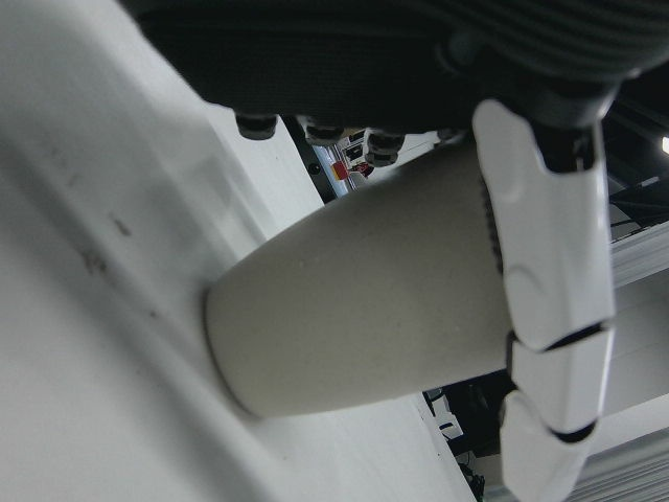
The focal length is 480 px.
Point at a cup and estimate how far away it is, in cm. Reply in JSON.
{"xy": [367, 303], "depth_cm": 13.0}
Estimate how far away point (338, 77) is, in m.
0.086
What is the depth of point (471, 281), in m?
0.120
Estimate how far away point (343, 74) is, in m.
0.085
